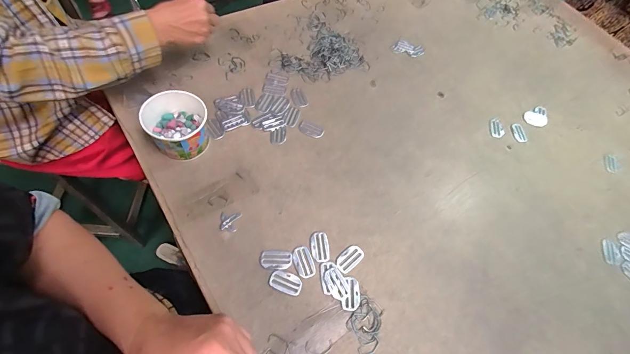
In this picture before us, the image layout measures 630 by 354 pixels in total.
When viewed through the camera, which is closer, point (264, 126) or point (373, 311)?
point (373, 311)

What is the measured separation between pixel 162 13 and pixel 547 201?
73.4 centimetres

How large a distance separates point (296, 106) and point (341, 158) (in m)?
0.139

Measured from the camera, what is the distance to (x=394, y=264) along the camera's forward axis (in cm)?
47.8

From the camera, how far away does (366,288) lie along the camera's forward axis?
1.489 feet

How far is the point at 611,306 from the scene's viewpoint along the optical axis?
49.2cm

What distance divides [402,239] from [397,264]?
0.135ft

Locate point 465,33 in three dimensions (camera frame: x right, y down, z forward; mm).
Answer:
(386, -369, 800)

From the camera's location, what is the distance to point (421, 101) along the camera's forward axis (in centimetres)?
65.1

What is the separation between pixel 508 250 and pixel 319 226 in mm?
314

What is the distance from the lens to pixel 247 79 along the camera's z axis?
0.611 meters

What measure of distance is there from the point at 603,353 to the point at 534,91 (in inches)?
21.08

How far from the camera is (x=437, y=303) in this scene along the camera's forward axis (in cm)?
45.8

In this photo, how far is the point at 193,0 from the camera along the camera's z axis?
502mm

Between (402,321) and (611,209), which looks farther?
(611,209)

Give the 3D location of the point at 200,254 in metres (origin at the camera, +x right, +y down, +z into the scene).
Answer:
(-0.165, 0.111, 0.447)

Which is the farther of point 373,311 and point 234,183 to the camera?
point 234,183

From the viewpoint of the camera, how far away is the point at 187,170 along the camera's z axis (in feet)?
1.651

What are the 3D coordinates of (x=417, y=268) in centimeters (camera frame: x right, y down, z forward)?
(15.9, 14.1, 48.0)

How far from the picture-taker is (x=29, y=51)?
0.410 m

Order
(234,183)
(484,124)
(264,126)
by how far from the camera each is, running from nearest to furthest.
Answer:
(234,183), (264,126), (484,124)

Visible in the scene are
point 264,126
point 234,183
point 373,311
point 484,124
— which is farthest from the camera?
point 484,124

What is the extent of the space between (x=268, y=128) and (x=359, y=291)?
1.034ft
